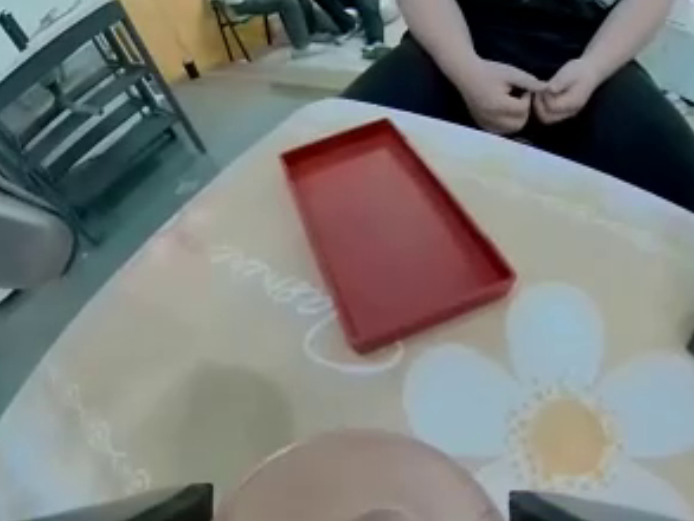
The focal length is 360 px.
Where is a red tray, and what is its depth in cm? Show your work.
Pixel: (394, 238)
Endpoints: (313, 259), (453, 201)
Apparent size = √((453 - 313)² + (259 - 201)²) = 152 px
Real size ≈ 10.6 cm
Depth = focal length × real size / apparent size = 360 × 10.6 / 152 = 25.1 cm
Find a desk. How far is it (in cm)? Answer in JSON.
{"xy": [188, 349], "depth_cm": 22.2}
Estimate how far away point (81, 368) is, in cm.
22.8
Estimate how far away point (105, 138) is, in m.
1.477
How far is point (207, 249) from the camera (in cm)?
26.7
